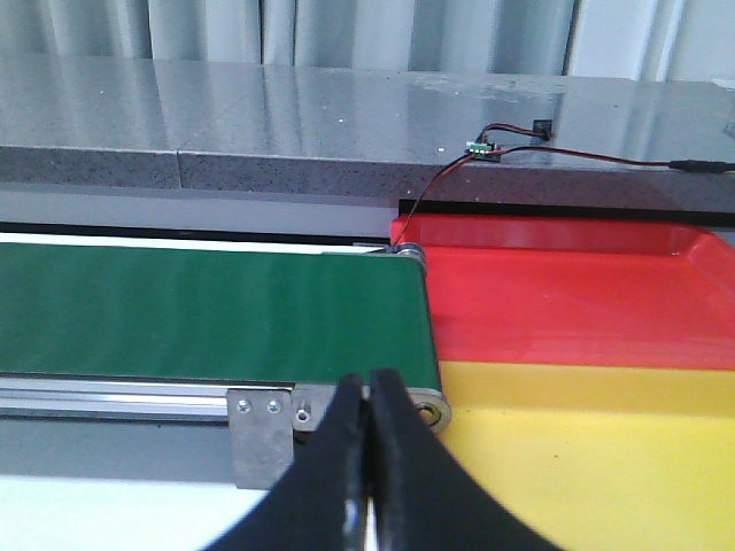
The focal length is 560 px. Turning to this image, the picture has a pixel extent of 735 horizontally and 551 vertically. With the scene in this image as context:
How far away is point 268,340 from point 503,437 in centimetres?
15.8

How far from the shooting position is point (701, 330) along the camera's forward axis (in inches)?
18.63

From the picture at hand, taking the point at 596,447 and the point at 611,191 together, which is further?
the point at 611,191

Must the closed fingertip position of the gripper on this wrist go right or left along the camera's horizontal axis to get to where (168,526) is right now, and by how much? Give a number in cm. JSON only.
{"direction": "left", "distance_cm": 10.4}

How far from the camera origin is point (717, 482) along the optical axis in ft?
1.067

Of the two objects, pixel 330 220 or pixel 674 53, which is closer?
pixel 330 220

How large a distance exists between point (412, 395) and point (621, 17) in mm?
1039

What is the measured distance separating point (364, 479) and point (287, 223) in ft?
1.760

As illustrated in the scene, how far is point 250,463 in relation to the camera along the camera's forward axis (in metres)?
0.309

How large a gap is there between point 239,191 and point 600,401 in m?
0.380

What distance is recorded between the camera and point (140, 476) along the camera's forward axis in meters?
0.322

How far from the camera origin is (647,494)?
1.037 feet

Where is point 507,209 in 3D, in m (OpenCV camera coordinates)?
(0.150, -0.055, 0.592)

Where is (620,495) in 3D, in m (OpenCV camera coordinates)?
(0.142, 0.129, 0.316)

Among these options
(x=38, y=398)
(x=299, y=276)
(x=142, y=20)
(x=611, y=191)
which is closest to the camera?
(x=38, y=398)

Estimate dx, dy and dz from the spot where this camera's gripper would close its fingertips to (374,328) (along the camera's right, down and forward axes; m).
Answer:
(0.004, 0.008, 0.222)

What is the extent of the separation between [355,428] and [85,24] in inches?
48.12

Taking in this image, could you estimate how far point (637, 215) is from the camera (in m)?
0.585

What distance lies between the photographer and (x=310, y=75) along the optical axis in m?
1.005

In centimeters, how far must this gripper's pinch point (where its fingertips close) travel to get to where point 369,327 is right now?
22.4

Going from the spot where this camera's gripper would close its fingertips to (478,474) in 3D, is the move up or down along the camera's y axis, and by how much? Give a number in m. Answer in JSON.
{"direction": "down", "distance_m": 0.090}

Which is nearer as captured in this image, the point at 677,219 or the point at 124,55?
the point at 677,219

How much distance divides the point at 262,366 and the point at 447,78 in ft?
2.782

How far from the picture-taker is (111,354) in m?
0.309

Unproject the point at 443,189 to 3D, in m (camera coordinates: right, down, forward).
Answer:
(0.080, -0.072, 0.562)

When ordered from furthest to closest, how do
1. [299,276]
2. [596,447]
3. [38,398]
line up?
[299,276]
[596,447]
[38,398]

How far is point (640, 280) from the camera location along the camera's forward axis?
54.8 cm
